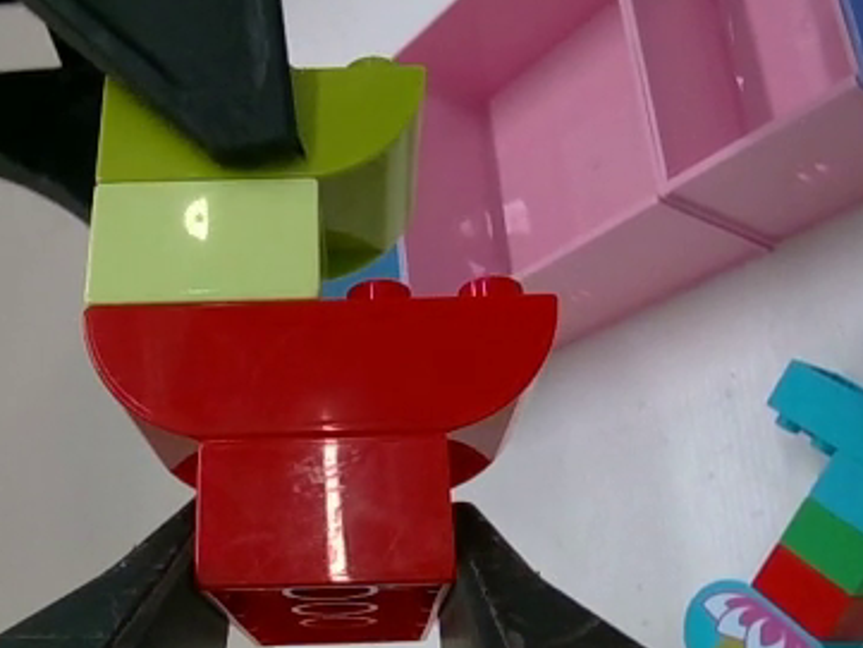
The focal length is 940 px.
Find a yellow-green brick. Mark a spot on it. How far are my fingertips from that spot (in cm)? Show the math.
Where the fingertips would meet: at (330, 521), depth ≈ 14.9 cm
Yellow-green brick: at (213, 240), depth ≈ 12.7 cm
Forward = object depth - fingertip depth = 12.7 - 14.9 = -2.2 cm
Right of the fingertips ≈ -1.5 cm
Down from the fingertips ≈ -4.1 cm
Distance = sqrt(forward^2 + right^2 + down^2) = sqrt((-2.2)^2 + (-1.5)^2 + (-4.1)^2) = 4.9 cm
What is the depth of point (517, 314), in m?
0.125
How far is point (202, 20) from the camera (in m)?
0.124
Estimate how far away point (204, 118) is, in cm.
12.4
